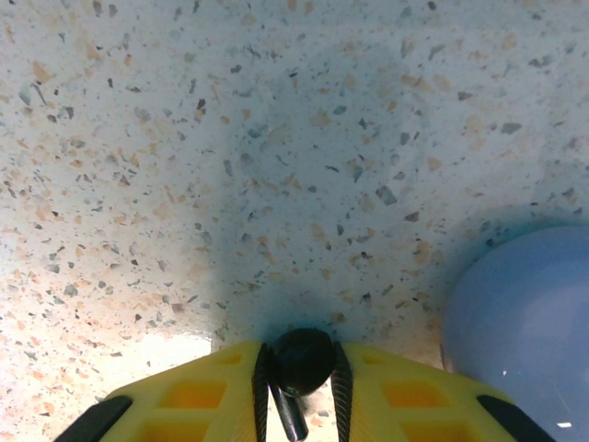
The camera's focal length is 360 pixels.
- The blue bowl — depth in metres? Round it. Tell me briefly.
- That's 0.07 m.
